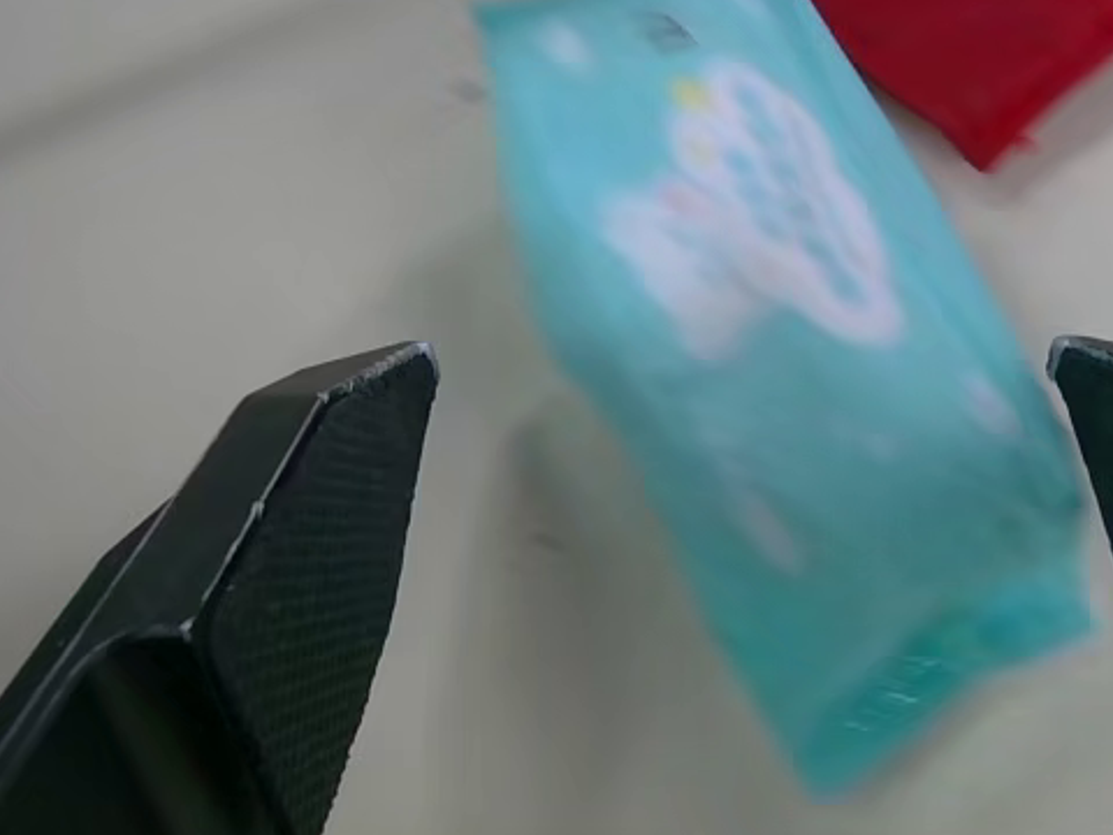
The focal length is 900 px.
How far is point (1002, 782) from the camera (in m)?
0.093
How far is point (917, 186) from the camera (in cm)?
10.9
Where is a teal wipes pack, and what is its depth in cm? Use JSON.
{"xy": [773, 349], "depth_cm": 9.6}
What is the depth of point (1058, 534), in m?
0.093
